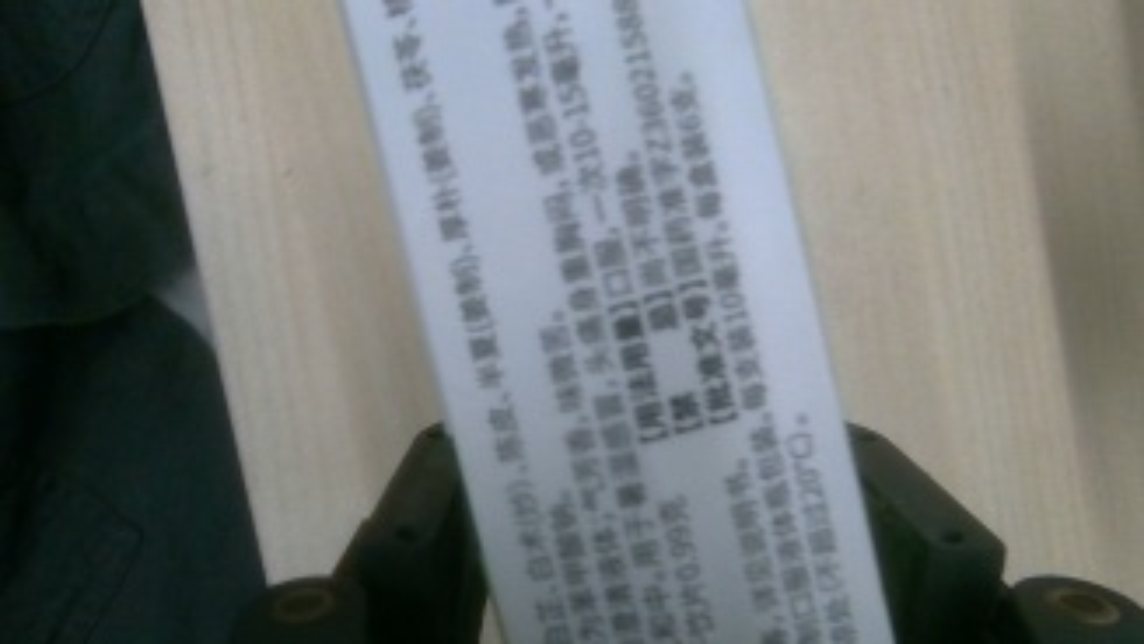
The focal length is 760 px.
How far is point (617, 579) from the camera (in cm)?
5.6
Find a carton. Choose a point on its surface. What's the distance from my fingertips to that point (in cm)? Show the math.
Where the fingertips would meet: pixel (632, 464), depth: about 11.2 cm
Carton: pixel (620, 351), depth: about 5.4 cm
Ahead = object depth - fingertip depth = 5.4 - 11.2 = -5.8 cm
Right of the fingertips: about -0.5 cm
Down from the fingertips: about -1.1 cm
Straight-line distance = sqrt(ahead^2 + right^2 + down^2) = sqrt((-5.8)^2 + (-0.5)^2 + (-1.1)^2) = 5.9 cm
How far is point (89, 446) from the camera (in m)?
0.22
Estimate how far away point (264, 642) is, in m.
0.07
